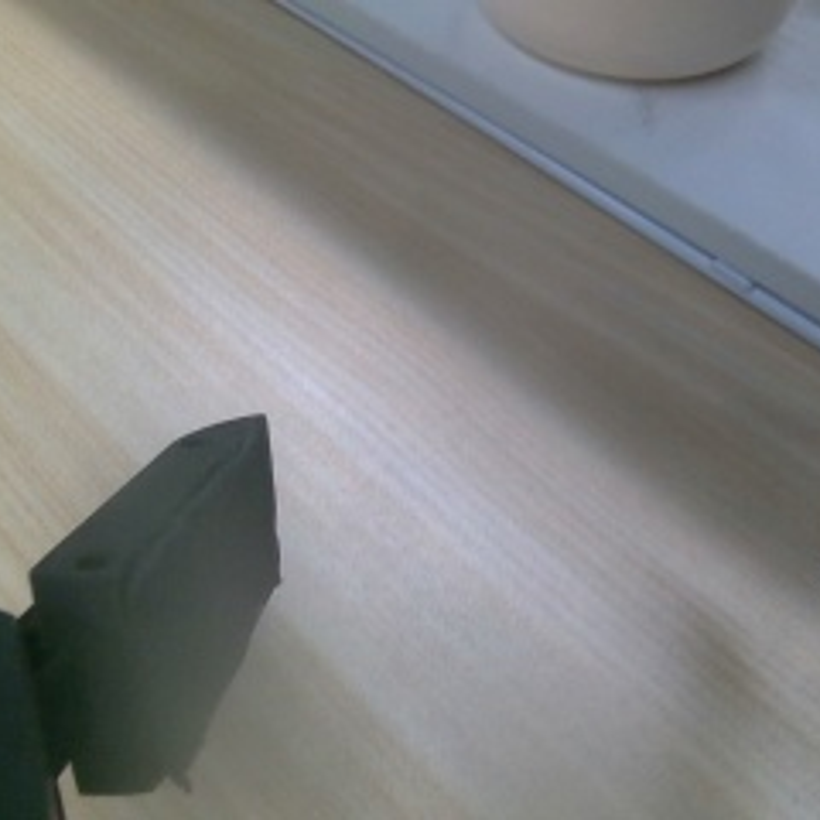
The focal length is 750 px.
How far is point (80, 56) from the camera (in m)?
0.20
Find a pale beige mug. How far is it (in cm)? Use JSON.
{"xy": [616, 39], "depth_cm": 16.8}
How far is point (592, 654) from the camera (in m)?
0.12
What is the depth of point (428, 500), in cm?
13.6
